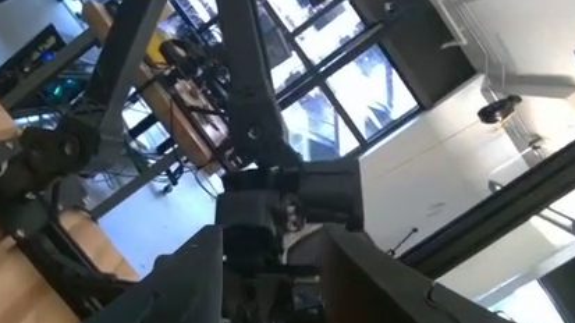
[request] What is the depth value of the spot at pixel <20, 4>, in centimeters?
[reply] about 329.8 cm
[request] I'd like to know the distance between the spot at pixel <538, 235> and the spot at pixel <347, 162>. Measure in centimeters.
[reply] about 455.2 cm
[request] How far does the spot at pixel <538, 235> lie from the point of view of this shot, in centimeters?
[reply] about 439.6 cm
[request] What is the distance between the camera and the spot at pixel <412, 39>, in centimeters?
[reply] about 460.5 cm
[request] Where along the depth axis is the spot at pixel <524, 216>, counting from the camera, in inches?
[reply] about 20.8 in
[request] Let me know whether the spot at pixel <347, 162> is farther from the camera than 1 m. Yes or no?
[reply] no
